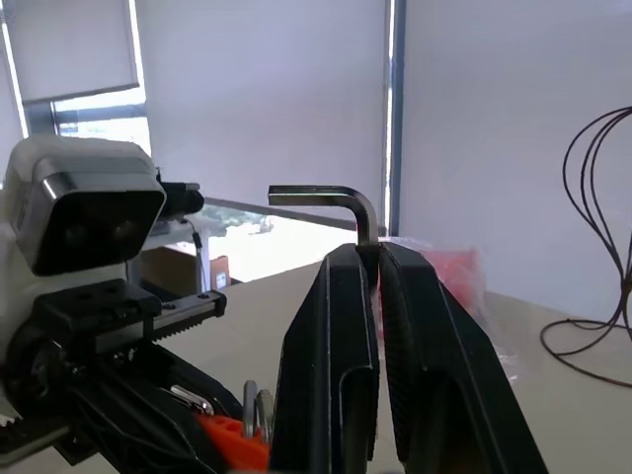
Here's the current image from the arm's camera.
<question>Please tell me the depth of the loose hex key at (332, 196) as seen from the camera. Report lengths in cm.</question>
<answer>10.3 cm</answer>
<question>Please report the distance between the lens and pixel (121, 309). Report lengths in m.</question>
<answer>0.138 m</answer>
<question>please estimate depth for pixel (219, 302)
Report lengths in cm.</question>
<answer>18.7 cm</answer>
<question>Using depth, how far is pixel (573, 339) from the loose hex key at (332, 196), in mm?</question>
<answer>560 mm</answer>
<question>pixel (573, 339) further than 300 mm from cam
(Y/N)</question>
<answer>Y</answer>
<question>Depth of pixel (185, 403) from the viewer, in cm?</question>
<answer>12.7 cm</answer>
